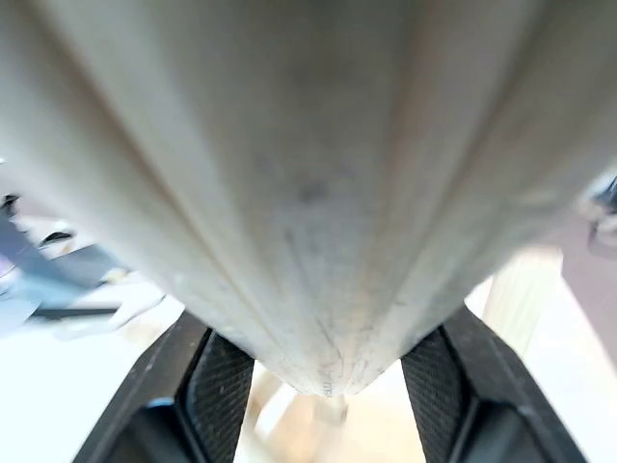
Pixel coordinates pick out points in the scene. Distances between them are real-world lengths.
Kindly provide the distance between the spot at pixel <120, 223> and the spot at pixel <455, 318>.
about 6.6 centimeters
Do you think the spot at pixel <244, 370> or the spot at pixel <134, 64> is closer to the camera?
the spot at pixel <134, 64>
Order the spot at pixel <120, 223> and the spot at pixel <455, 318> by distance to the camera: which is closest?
the spot at pixel <120, 223>
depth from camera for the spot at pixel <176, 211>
about 4.1 centimeters
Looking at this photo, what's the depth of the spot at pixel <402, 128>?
about 3.3 centimeters
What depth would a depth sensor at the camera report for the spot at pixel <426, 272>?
about 5.1 centimeters
